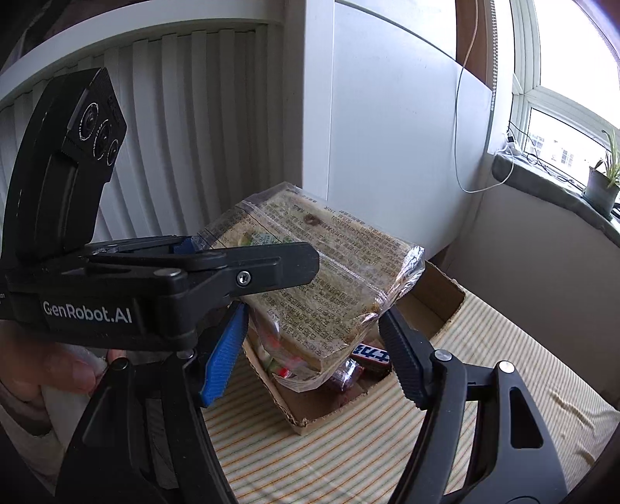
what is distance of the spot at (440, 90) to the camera 30.0cm
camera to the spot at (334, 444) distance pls 17.4cm
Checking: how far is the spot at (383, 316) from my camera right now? 10.6cm
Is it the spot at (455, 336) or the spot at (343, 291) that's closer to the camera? the spot at (343, 291)
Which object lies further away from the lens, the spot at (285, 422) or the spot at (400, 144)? the spot at (400, 144)
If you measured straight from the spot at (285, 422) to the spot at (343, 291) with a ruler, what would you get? 18.9cm
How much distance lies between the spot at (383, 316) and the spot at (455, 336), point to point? 25.8cm
